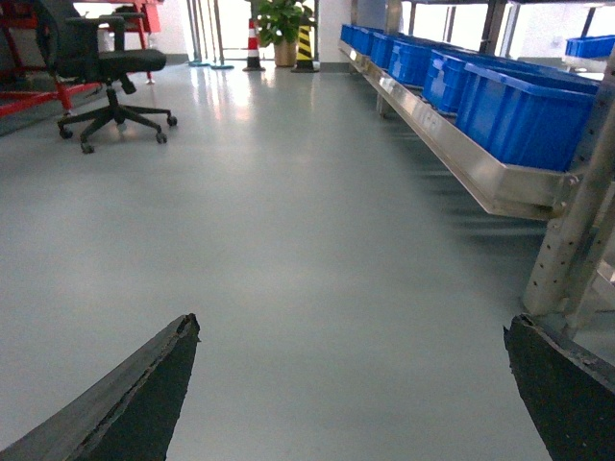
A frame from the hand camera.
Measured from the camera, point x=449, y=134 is 104.4cm away.
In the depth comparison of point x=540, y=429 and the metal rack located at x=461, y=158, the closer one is point x=540, y=429.
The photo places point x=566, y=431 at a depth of 7.9cm.
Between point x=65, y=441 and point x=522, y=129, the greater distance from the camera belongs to point x=522, y=129.
